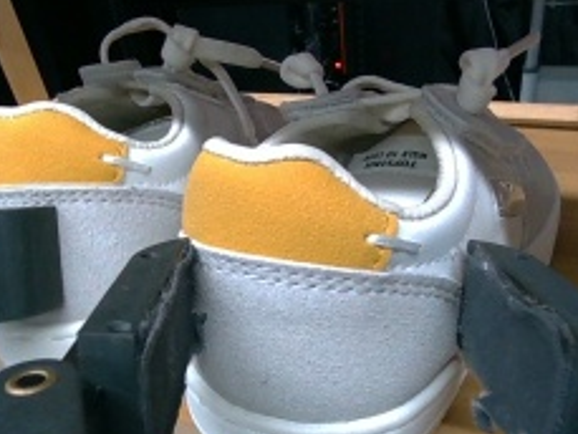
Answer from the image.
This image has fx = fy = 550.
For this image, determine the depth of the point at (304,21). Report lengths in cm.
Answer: about 189.6 cm
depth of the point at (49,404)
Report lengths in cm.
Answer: about 5.9 cm
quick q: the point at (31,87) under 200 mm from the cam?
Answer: no
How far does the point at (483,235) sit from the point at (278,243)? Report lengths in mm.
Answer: about 41 mm
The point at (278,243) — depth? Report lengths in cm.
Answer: about 9.0 cm
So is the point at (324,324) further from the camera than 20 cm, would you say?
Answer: no
